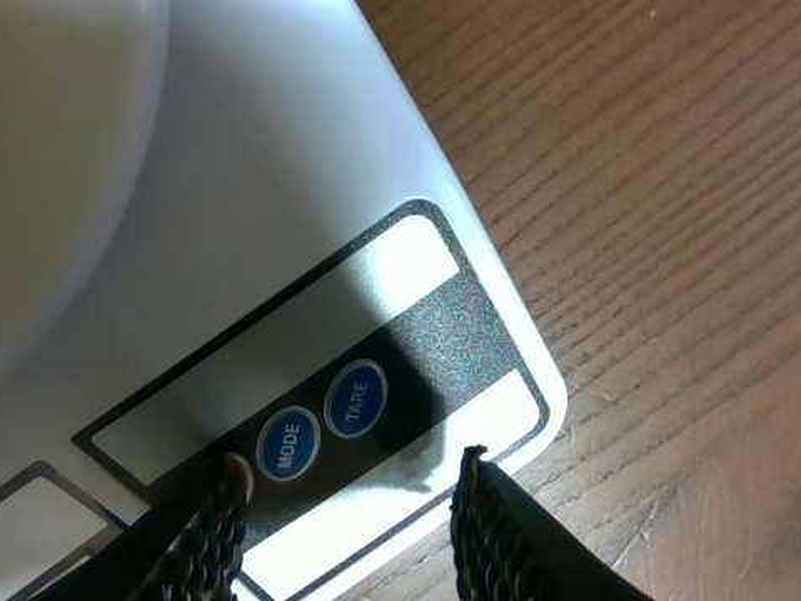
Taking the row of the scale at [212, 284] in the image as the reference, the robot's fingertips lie below it.
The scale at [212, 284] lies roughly 4.4 cm from the fingertips.
